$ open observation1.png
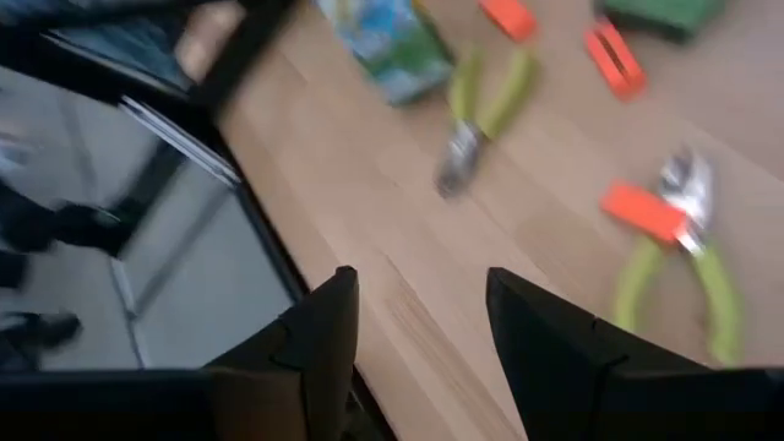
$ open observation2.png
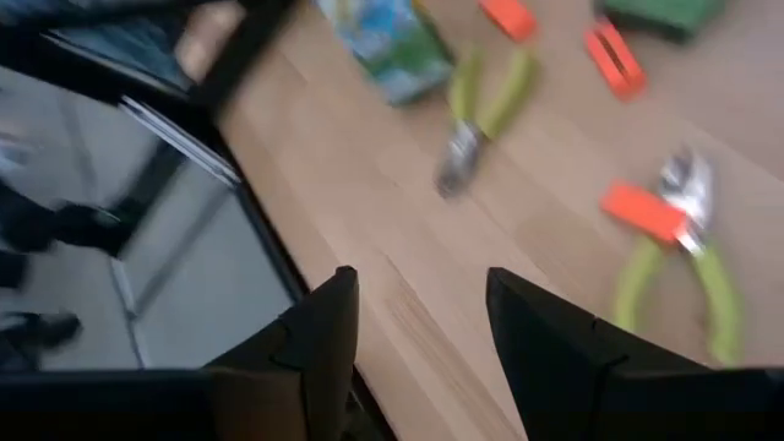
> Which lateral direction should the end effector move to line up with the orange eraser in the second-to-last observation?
Right.
